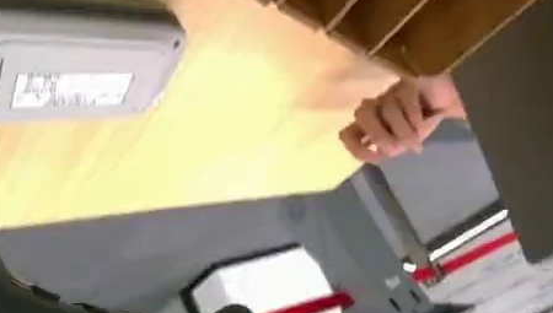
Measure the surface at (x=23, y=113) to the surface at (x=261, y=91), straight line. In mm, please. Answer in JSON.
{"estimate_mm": 211}

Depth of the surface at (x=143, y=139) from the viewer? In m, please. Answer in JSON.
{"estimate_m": 0.453}

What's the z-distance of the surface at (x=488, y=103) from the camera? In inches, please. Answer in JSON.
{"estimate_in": 12.8}

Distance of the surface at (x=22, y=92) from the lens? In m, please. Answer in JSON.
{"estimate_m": 0.315}

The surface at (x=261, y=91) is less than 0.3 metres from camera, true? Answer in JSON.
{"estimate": false}

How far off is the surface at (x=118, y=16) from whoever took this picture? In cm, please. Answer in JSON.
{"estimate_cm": 31.1}

